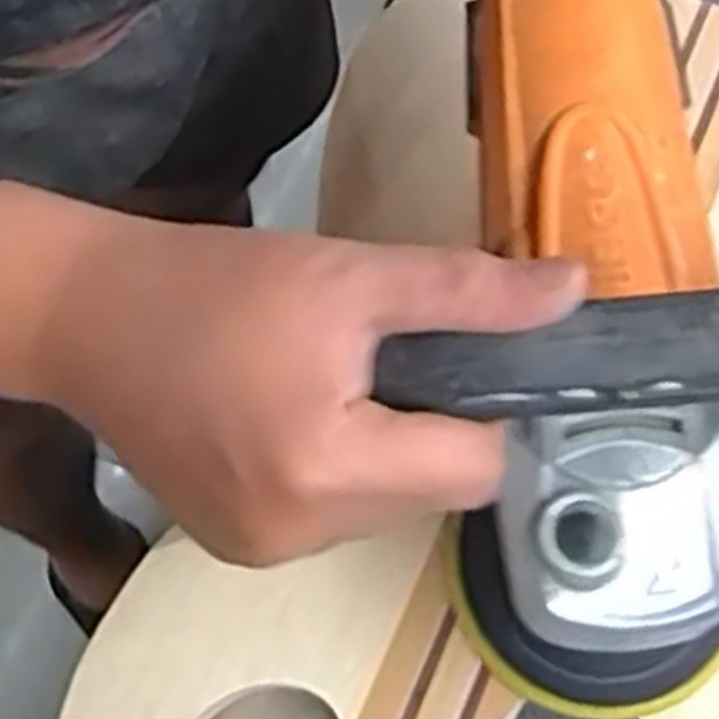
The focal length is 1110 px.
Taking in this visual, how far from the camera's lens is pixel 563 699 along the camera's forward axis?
446 millimetres

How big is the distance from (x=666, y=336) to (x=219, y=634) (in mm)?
247

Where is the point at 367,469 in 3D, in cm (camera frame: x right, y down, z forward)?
(0.3, 2.8, 28.9)

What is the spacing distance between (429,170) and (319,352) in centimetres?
25.0

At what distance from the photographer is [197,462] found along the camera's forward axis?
307 millimetres

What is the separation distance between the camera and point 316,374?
0.968 feet

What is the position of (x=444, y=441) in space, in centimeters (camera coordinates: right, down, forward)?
(2.3, 2.1, 29.7)

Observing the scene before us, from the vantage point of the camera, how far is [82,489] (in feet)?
3.596

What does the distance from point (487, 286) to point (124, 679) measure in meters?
0.255

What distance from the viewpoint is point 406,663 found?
45.5 cm

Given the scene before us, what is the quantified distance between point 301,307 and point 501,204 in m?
0.118

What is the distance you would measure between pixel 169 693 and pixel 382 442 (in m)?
0.213

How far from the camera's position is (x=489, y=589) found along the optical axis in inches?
17.84

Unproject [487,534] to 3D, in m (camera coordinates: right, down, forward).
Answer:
(0.053, 0.070, 0.459)

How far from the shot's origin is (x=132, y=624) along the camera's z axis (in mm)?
464

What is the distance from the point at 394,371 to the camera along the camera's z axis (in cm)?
30.4

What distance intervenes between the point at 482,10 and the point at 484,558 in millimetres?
217

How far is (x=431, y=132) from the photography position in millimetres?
525
